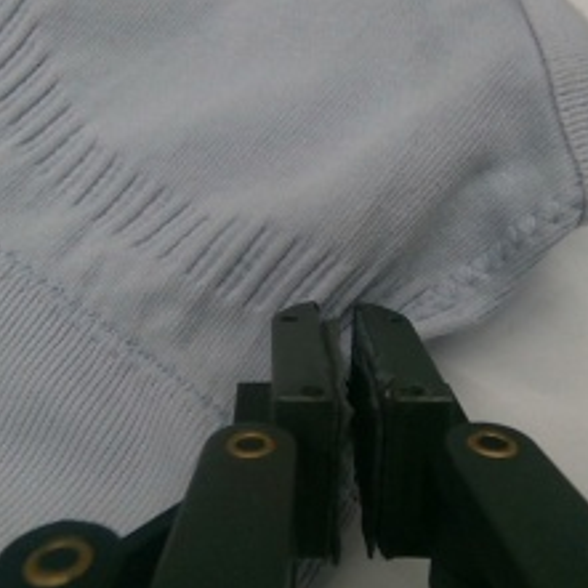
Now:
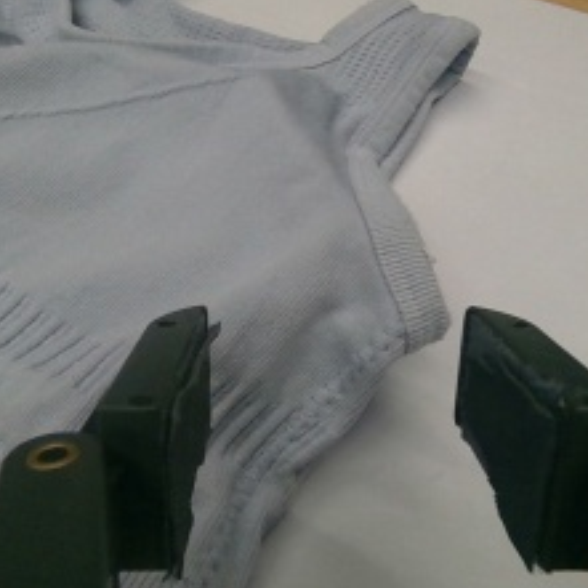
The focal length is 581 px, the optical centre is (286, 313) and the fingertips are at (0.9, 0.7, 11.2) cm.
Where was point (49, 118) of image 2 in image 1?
out of view
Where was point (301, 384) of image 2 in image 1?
[440, 259]
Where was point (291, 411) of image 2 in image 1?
[423, 289]
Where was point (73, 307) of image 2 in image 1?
[172, 167]
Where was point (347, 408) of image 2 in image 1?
[494, 291]
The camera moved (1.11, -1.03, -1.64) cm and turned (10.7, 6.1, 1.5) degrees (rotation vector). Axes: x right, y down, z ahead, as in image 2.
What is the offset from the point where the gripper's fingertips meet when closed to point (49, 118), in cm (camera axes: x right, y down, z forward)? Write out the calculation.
Match in image 1: out of view, so can't triangulate
Estimated depth ≈ 21.9 cm
Right of the camera = (x - centre x) · depth / focal length = (49 - 286) · 21.9 / 581 = -8.9 cm
Down from the camera = (y - centre y) · depth / focal length = (118 - 313) · 21.9 / 581 = -7.4 cm
Offset = (right, down, depth) - fingertips = (-8.9, -7.4, 21.9) - (0.9, 0.7, 11.2) = (-9.8, -8.1, 10.7) cm
Between the fingers? no
